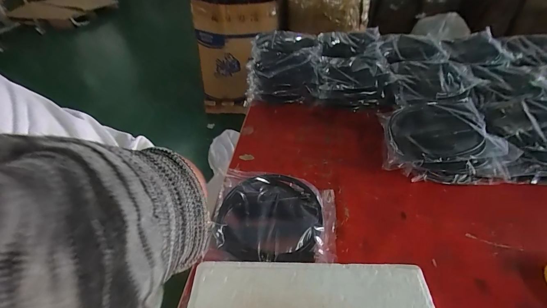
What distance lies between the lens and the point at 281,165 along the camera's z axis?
850 mm

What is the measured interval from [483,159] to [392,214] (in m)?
0.281

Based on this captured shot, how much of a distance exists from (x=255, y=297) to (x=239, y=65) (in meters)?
1.679

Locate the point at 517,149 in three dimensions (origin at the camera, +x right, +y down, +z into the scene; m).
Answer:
(0.664, -0.013, 0.789)

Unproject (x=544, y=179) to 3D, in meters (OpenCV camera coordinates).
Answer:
(0.749, 0.070, 0.802)

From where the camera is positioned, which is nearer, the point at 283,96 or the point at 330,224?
the point at 330,224

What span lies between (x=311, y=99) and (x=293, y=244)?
23.38 inches

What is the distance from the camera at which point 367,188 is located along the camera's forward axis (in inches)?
30.67

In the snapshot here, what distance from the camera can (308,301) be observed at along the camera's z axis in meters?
0.503

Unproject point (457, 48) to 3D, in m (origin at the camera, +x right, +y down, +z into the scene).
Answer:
(0.889, -0.507, 1.397)

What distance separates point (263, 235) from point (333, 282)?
18.7cm

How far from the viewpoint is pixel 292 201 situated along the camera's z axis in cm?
69.7

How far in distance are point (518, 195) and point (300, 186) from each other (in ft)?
1.913

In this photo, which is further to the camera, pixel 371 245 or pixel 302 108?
pixel 302 108

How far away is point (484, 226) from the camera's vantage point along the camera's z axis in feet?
2.284

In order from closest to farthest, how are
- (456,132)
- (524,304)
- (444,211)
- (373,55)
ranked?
1. (524,304)
2. (444,211)
3. (456,132)
4. (373,55)

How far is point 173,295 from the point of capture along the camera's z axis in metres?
0.903

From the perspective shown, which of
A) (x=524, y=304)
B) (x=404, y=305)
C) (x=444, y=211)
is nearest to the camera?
(x=404, y=305)

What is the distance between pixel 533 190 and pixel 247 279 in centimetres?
79.8

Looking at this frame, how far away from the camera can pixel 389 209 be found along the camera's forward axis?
0.745 meters

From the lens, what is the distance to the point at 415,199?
760mm

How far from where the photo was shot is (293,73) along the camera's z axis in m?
1.121

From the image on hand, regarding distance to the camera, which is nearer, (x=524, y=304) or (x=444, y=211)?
(x=524, y=304)
